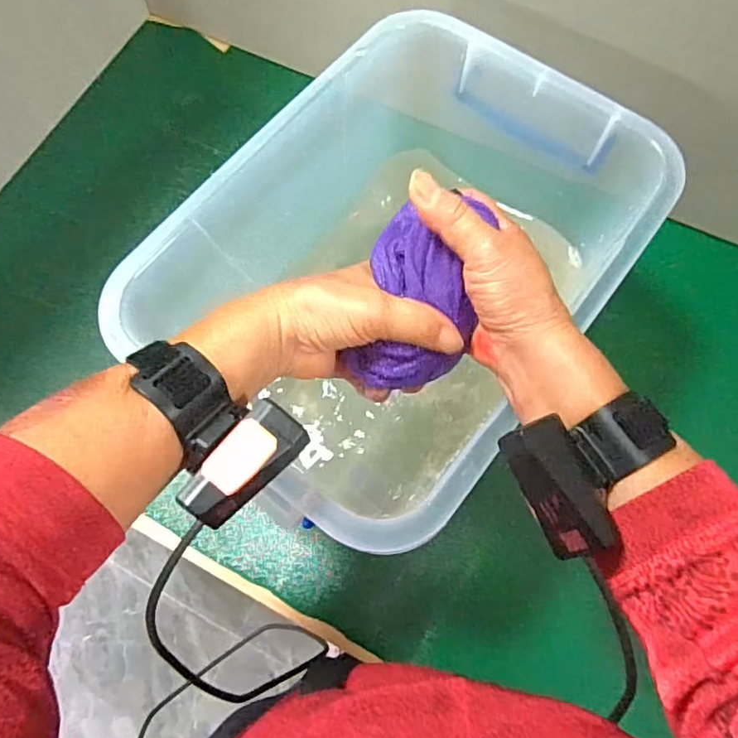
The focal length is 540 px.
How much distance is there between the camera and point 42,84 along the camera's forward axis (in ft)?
2.210

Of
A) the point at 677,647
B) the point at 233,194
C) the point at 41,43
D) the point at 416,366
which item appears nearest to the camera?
the point at 677,647

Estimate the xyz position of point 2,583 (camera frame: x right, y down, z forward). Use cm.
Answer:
(-14.4, 8.4, 21.4)

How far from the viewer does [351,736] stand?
0.224 m

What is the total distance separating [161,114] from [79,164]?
0.124 m

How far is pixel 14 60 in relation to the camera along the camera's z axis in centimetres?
63.4

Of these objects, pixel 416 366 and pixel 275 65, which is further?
pixel 275 65

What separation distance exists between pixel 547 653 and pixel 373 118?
53.2cm

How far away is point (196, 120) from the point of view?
0.715 m

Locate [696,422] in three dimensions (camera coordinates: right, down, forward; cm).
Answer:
(45.1, 7.4, 74.8)

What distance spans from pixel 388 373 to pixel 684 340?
587mm

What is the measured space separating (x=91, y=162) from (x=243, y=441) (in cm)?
58.1

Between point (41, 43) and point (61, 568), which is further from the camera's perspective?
point (41, 43)

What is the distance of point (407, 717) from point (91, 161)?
0.715 meters

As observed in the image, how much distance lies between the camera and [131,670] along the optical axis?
47.22 inches

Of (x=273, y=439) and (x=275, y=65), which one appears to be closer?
(x=273, y=439)

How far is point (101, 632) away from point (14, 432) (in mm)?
1208

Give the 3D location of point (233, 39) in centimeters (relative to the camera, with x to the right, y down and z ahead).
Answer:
(-18.1, -44.2, 72.6)

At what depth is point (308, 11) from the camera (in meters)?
0.646

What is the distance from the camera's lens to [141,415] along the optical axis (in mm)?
260

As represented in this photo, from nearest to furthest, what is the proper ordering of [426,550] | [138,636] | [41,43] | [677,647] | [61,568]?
[61,568] → [677,647] → [426,550] → [41,43] → [138,636]

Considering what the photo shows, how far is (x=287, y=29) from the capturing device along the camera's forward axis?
67.7 cm

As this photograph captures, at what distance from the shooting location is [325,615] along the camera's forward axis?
522mm
